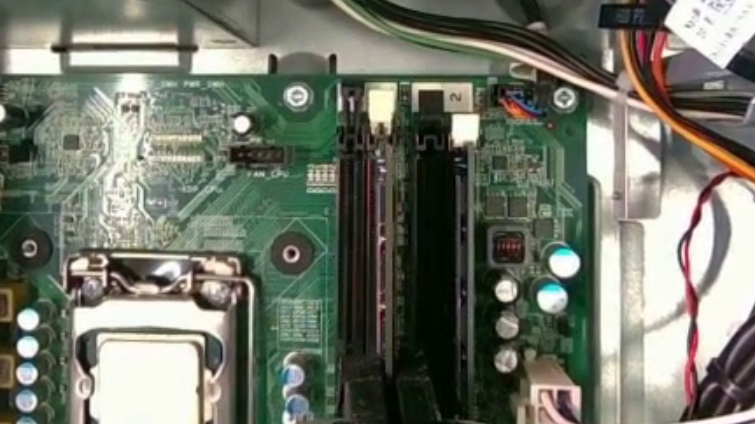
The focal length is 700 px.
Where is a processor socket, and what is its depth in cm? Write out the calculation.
Pixel: (163, 354)
Opposite edges: (71, 371), (251, 366)
Apparent span = sqrt((251 - 71)^2 + (371 - 366)^2) = 180 px
Real span ≈ 4.9 cm
Depth = focal length * real span / apparent span = 700 * 4.9 / 180 = 19.1 cm
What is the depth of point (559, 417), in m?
0.16
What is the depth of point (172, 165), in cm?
19.5
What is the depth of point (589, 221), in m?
0.19
